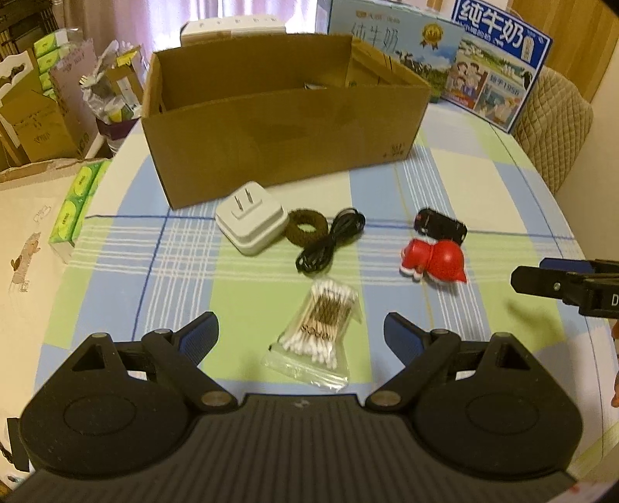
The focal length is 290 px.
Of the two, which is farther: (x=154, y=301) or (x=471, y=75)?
(x=471, y=75)

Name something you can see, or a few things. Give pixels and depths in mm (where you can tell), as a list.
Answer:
- black toy car (441, 226): 314 mm
- coiled black cable (330, 239)
- brown hair tie (306, 226)
- quilted chair (553, 120)
- white plug adapter (252, 223): 277 mm
- open cardboard box (282, 128): 278 mm

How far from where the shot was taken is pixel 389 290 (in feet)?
0.934

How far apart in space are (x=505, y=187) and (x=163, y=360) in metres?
0.536

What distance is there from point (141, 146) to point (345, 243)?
340mm

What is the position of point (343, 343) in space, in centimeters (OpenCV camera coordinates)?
(3.7, 8.7, 25.0)

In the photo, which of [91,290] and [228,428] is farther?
[91,290]

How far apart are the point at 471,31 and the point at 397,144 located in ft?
1.279

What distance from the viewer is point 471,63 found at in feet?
1.506

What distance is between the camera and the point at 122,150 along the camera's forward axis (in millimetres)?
372

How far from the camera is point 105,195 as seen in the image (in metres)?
0.321

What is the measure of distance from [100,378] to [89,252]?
0.296 metres

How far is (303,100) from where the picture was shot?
0.257 metres

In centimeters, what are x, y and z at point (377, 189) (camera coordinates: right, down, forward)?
(9.8, -7.5, 36.4)

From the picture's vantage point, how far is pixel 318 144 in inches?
12.47

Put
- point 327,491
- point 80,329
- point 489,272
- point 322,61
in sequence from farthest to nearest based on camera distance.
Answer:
point 322,61, point 489,272, point 80,329, point 327,491

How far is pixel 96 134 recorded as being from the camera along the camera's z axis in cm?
89.5

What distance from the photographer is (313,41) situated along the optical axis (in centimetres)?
38.9
